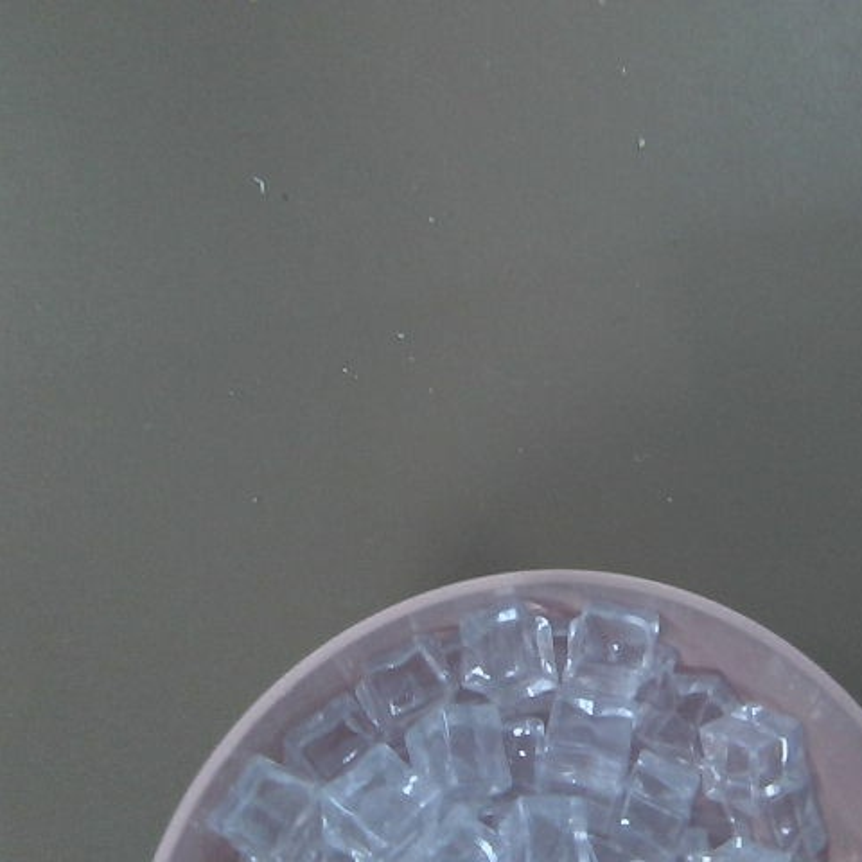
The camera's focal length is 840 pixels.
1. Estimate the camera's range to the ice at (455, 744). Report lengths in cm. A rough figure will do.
23
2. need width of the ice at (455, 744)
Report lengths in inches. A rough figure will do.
1
